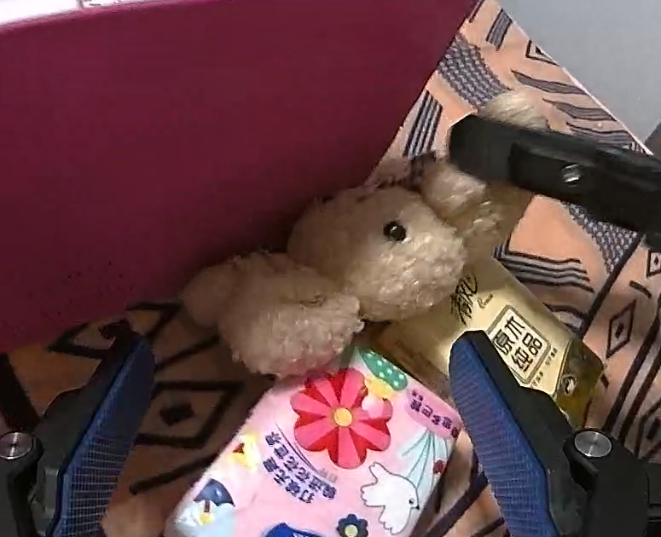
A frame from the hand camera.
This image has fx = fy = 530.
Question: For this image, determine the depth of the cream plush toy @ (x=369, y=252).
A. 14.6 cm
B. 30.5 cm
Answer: A.

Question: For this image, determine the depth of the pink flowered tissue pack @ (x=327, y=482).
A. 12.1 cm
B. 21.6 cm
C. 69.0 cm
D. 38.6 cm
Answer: A.

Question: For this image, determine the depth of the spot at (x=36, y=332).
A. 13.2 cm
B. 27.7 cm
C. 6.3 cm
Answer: A.

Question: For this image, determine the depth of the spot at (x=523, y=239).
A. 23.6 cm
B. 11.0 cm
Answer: A.

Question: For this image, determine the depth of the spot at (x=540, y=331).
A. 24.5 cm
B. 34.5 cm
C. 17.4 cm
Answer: C.

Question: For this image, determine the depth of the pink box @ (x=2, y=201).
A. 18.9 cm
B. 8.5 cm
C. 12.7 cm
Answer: B.

